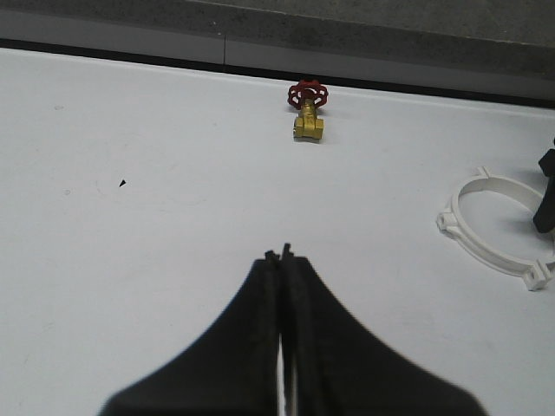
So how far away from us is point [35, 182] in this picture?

42.4 cm

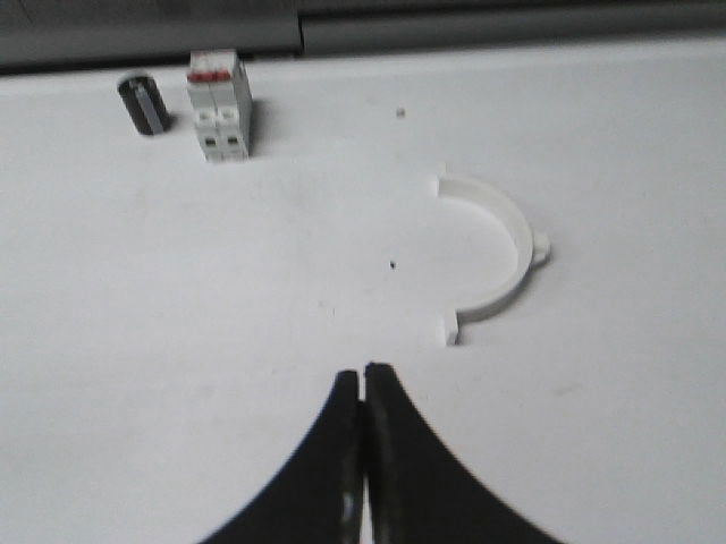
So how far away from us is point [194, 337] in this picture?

36.7 cm

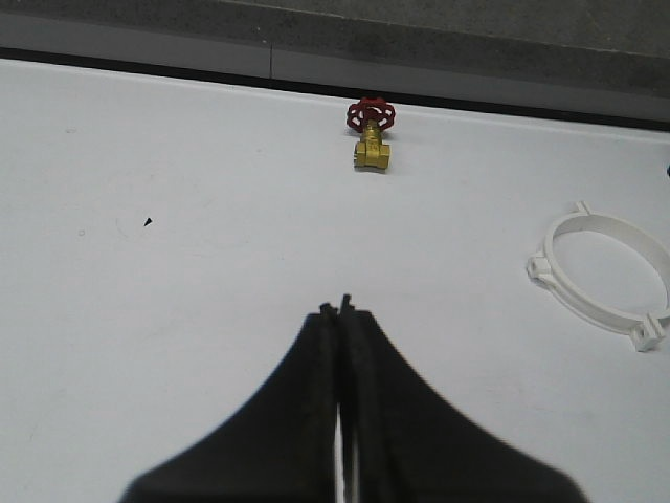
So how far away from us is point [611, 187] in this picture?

55.5 cm

